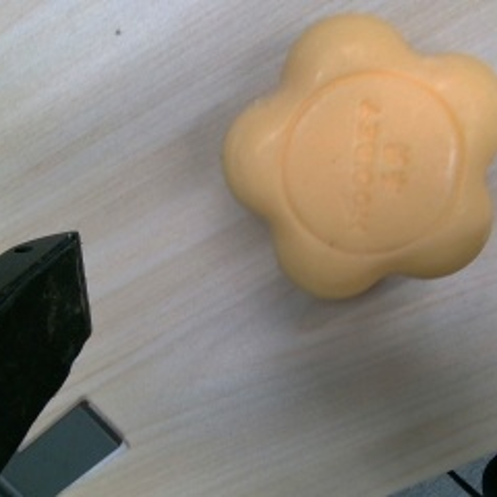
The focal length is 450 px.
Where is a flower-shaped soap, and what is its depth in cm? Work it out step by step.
Pixel: (361, 150)
Opposite edges: (242, 114), (490, 215)
Size in the image = √((490 - 242)² + (215 - 114)²) = 268 px
Physical size ≈ 5.9 cm
Depth = focal length · physical size / size in the image = 450 · 5.9 / 268 = 9.9 cm
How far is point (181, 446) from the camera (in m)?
0.156
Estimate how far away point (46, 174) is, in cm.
13.8
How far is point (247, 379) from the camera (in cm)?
14.9
